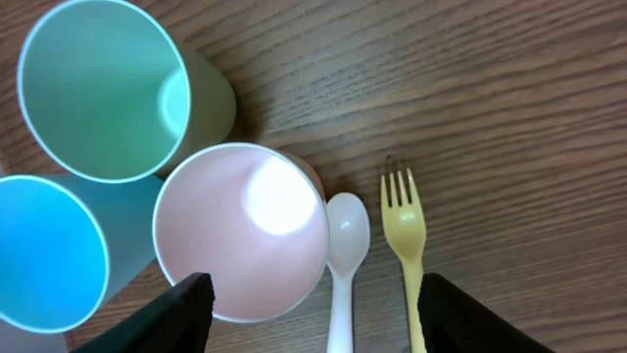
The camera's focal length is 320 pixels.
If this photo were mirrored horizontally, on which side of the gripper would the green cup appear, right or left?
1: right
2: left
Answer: 1
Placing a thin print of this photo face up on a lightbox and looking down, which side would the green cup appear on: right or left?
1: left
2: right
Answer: 1
